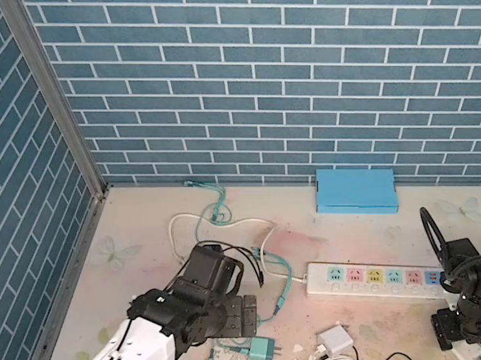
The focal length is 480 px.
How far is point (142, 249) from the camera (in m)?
1.10
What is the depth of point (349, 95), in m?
1.07
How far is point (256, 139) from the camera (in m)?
1.18
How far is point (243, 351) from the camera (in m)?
0.92
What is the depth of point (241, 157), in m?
1.21
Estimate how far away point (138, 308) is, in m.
0.57
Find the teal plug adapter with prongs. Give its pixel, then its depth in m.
(263, 348), 0.923 m
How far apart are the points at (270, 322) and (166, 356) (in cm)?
45.3
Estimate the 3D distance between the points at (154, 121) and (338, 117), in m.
0.43
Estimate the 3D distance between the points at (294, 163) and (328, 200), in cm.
13.2
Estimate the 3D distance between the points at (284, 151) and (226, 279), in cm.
59.5
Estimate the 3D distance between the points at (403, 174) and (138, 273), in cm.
70.4
